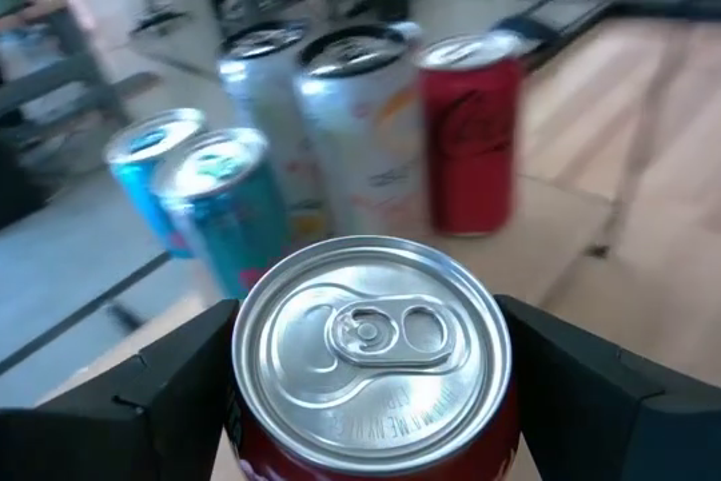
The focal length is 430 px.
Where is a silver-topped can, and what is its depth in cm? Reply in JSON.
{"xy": [357, 80], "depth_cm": 18.3}
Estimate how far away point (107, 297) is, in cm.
178.7
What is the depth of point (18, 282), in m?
2.009
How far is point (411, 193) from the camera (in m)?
0.229
